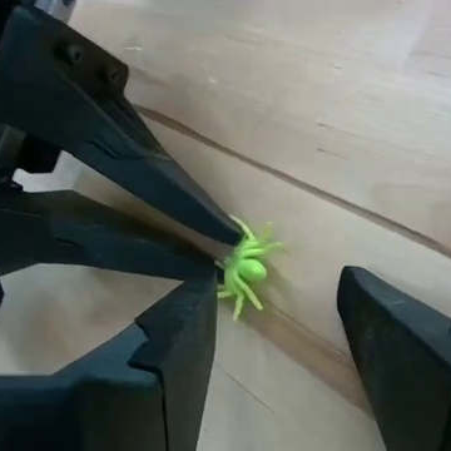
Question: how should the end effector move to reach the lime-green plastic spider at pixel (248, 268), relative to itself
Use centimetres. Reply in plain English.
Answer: The hand-frame displacement from the fingertips to the lime-green plastic spider at pixel (248, 268) is 1.2 centimeters to the left, 0.0 centimeters up and 1.5 centimeters forward.

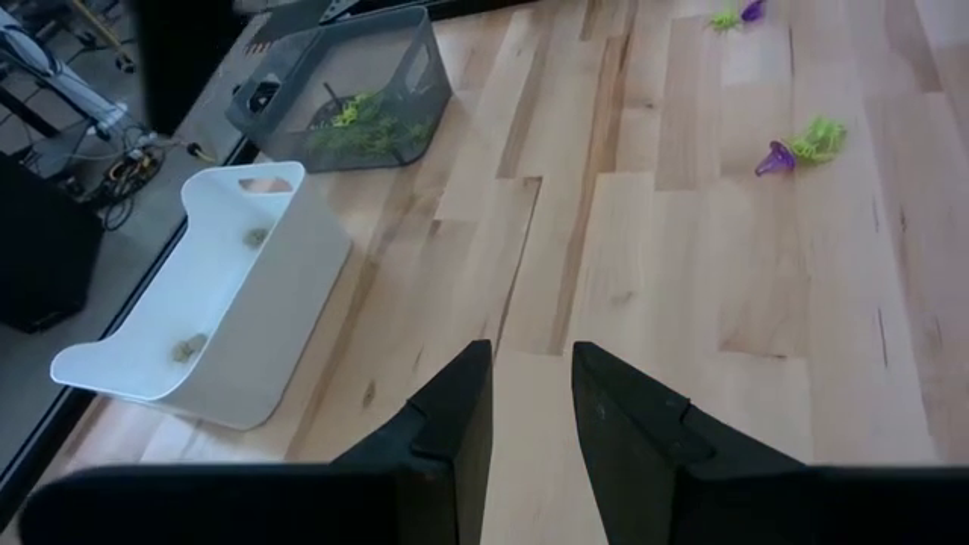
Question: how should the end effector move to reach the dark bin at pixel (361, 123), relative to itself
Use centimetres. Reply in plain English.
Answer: The hand-frame displacement from the fingertips to the dark bin at pixel (361, 123) is 12.4 centimeters to the left, 3.6 centimeters up and 35.5 centimeters forward.

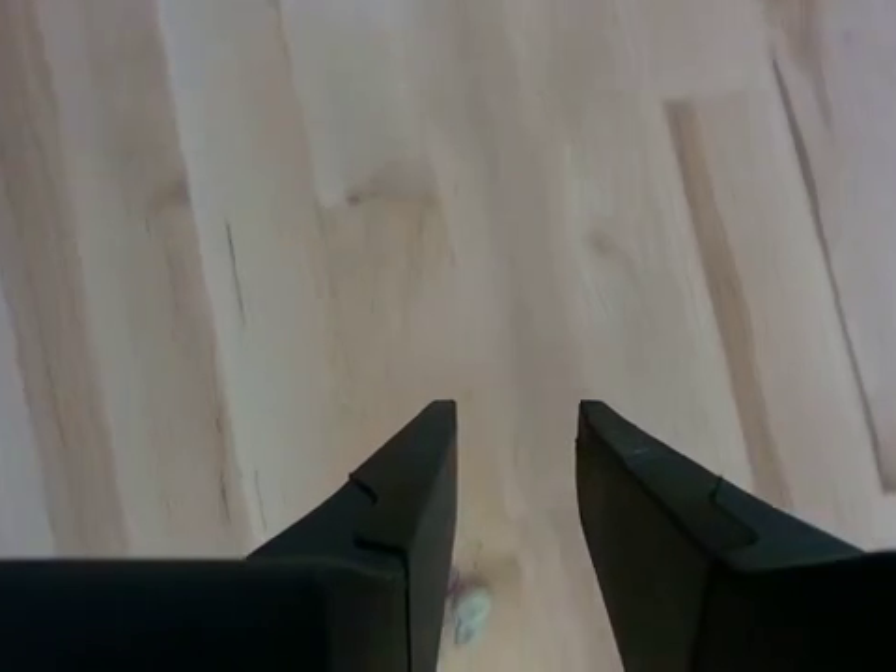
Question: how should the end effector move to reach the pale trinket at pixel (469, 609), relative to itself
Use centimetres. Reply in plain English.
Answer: The hand-frame displacement from the fingertips to the pale trinket at pixel (469, 609) is 1.1 centimeters to the left, 10.7 centimeters down and 6.7 centimeters forward.

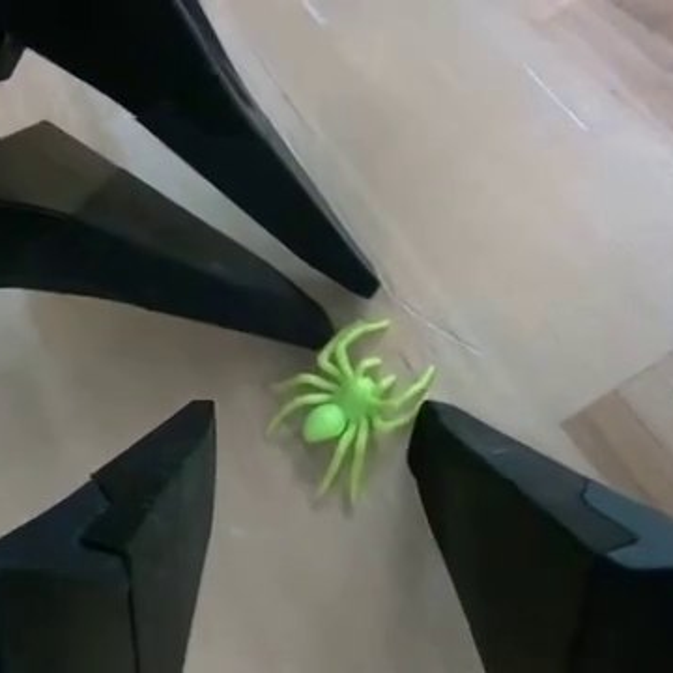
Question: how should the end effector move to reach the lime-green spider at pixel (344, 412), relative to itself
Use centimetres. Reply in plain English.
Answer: The hand-frame displacement from the fingertips to the lime-green spider at pixel (344, 412) is 0.3 centimeters to the right, 0.2 centimeters up and 0.5 centimeters forward.

